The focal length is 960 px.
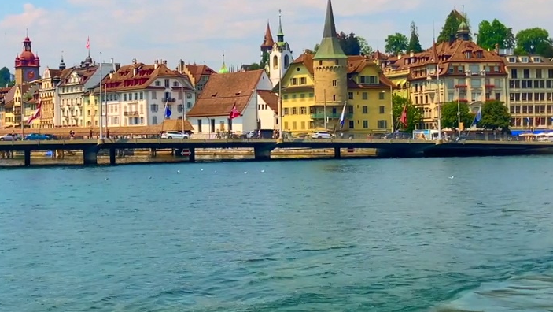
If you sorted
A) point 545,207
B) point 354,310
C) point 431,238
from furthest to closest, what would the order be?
point 545,207 → point 431,238 → point 354,310

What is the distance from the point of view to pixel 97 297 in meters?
23.9

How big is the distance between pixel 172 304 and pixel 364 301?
4.54 meters

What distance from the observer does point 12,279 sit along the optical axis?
1052 inches

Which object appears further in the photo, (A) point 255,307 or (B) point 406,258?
(B) point 406,258

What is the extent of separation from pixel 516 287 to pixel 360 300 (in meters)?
4.25

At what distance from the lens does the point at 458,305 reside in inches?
883

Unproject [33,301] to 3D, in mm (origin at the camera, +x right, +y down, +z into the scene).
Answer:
(-5977, 3579, 23411)

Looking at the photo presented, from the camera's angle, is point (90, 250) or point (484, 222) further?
point (484, 222)

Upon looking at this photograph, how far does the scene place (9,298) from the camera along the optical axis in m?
23.9

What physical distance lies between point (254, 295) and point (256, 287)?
97cm

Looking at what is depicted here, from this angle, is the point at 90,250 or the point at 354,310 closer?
the point at 354,310

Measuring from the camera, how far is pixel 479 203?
49.4 m

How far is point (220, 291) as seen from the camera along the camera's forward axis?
24371 mm

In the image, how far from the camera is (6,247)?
3407 cm

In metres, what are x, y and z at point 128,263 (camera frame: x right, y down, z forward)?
(-4.56, 3.31, 29.50)

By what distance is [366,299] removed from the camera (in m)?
23.3

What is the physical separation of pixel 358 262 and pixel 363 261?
35cm

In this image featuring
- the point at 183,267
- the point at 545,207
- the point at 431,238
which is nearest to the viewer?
the point at 183,267

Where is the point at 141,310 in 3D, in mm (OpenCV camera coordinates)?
(-3118, 3584, 22228)

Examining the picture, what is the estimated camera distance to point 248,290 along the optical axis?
968 inches

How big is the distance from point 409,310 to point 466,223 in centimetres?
1844

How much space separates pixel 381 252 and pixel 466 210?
15.2 meters
